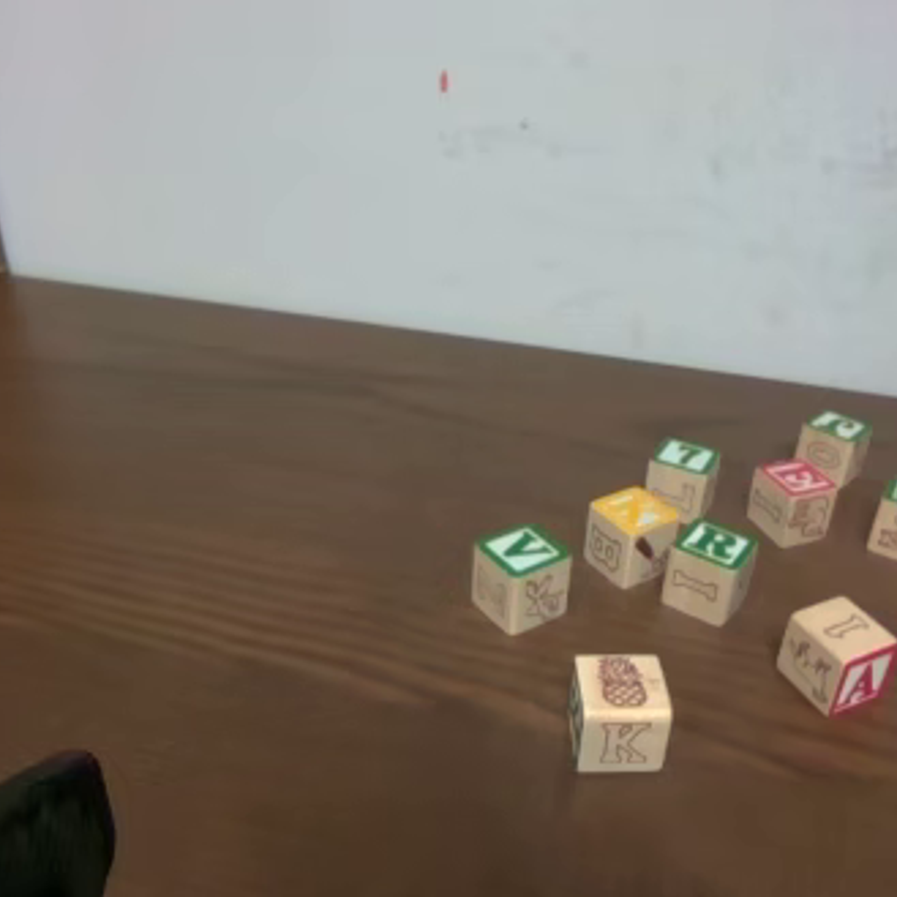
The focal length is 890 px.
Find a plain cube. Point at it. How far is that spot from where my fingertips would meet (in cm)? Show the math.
Where the fingertips would meet: at (519, 806), depth ≈ 9.5 cm
Plain cube: at (617, 710), depth ≈ 29.5 cm
Ahead = object depth − fingertip depth = 29.5 − 9.5 = 20.0 cm
Right of the fingertips ≈ 3.0 cm
Down from the fingertips ≈ 3.9 cm
Total distance = √(ahead² + right² + down²) = √(20.0² + 3.0² + 3.9²) = 20.6 cm
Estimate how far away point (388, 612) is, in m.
0.375
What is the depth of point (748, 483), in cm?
48.3
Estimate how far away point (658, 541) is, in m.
0.392
